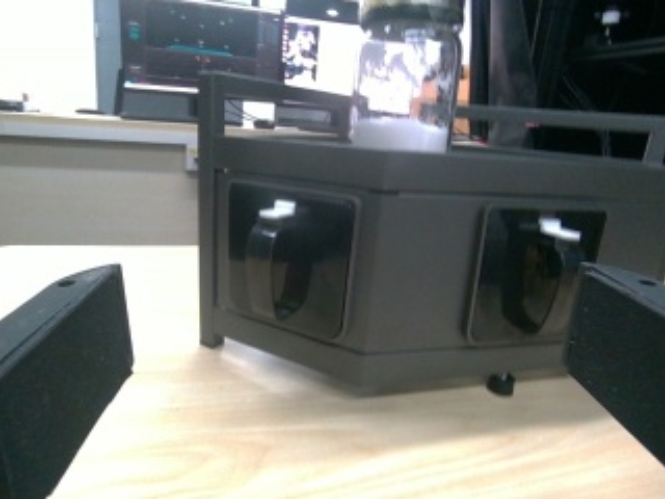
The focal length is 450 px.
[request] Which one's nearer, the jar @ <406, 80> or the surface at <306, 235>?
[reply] The surface at <306, 235>
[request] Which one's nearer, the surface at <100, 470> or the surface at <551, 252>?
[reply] The surface at <100, 470>
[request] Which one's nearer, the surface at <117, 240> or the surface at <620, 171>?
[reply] The surface at <620, 171>
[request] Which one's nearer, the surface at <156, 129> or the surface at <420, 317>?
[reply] The surface at <420, 317>
